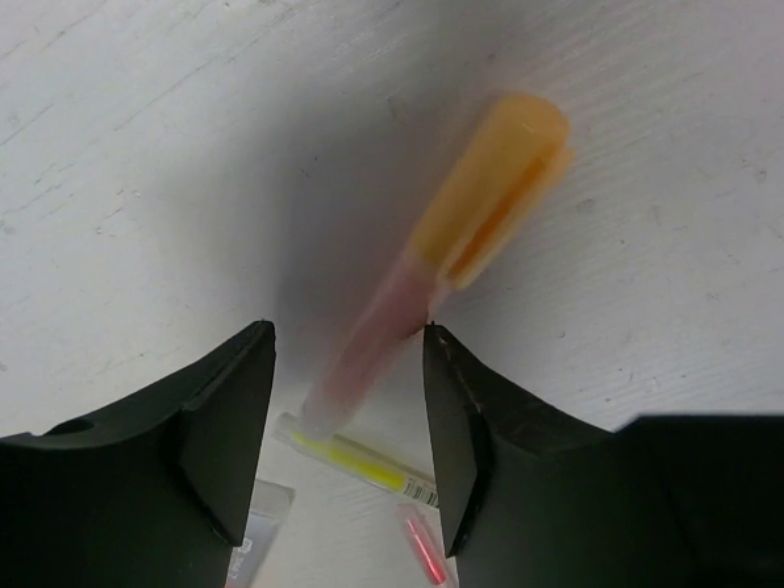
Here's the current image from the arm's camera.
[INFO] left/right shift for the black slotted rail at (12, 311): not in view
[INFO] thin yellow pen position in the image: (354, 458)
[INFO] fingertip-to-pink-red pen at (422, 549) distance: 136 millimeters
